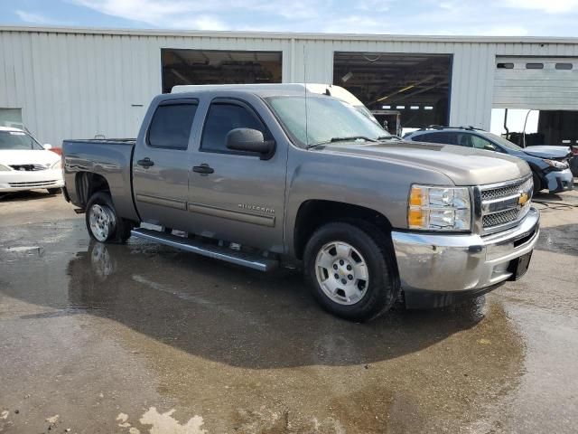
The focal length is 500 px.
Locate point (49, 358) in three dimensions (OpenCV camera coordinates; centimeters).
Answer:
(-161, 95, 340)

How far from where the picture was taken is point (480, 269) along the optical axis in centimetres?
348

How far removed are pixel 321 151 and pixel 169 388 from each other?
2116 mm

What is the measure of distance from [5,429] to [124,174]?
3619 mm

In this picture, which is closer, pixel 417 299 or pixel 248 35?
pixel 417 299

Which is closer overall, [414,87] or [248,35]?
[248,35]

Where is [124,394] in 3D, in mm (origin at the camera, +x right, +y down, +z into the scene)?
(-963, 1036, 2945)

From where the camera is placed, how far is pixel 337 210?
4.12 metres

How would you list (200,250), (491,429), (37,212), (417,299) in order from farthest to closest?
(37,212)
(200,250)
(417,299)
(491,429)

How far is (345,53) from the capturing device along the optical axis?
16906 mm

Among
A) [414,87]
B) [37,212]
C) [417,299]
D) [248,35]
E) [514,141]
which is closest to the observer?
[417,299]

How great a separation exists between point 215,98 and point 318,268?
6.71 ft

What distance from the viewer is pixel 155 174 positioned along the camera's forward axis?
17.6ft

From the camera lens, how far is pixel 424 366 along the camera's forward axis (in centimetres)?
335

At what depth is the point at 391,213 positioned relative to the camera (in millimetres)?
3553

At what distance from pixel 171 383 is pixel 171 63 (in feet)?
63.0

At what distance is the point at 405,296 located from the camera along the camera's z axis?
362 cm

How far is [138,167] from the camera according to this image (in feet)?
18.3

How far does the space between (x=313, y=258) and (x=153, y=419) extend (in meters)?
1.83

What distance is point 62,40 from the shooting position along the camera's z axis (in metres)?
16.2

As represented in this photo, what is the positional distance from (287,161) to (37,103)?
1506cm

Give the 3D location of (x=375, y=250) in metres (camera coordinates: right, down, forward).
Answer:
(0.63, 0.24, 3.70)

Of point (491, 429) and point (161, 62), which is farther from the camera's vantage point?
point (161, 62)
